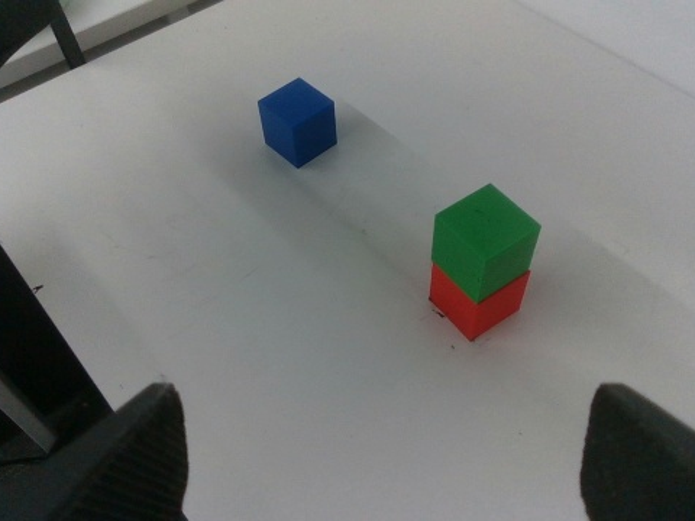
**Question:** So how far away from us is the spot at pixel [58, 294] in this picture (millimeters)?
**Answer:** It's roughly 537 mm from the lens.

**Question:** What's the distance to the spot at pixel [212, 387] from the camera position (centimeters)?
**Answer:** Looks like 48 cm.

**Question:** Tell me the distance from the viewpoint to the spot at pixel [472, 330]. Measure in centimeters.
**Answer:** 48 cm.

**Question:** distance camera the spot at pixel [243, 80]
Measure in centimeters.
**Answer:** Depth: 69 cm.

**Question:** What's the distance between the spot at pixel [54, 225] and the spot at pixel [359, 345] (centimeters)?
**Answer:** 30 cm

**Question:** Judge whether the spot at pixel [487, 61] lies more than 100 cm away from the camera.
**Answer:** no

